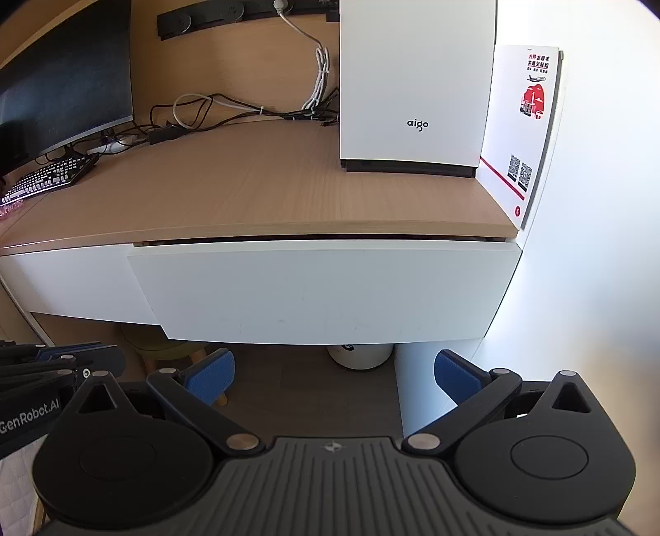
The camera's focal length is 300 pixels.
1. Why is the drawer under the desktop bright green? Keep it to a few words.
It isn't green; it's white.
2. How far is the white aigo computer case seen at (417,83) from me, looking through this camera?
Approximately 13.9 in.
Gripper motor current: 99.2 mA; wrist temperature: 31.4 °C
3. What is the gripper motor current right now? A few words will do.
99.2 mA
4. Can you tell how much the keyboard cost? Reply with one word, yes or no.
No
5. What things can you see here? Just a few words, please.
Desk, monitor, keyboard, cables, white case, booklet, drawer
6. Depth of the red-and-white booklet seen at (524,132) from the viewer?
11.1 in or so.
